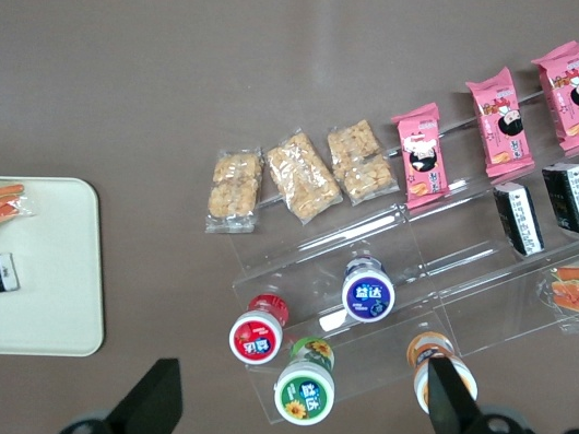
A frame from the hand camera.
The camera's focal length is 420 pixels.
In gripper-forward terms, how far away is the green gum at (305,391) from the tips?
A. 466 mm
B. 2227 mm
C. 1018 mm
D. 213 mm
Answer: D. 213 mm
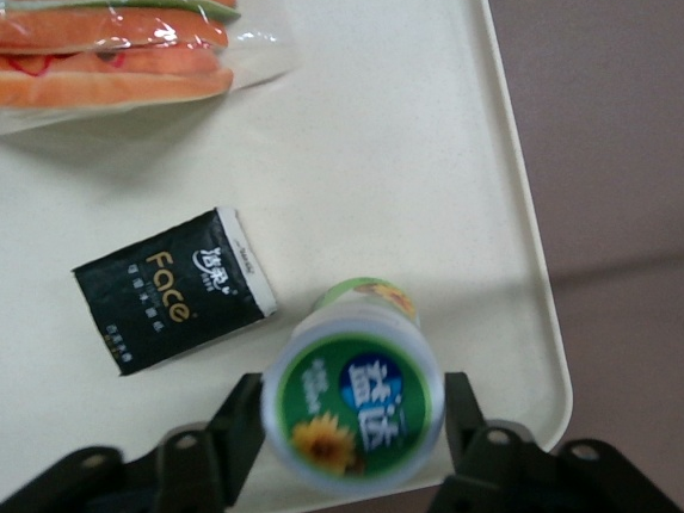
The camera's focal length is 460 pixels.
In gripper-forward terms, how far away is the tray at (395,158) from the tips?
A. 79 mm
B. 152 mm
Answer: A. 79 mm
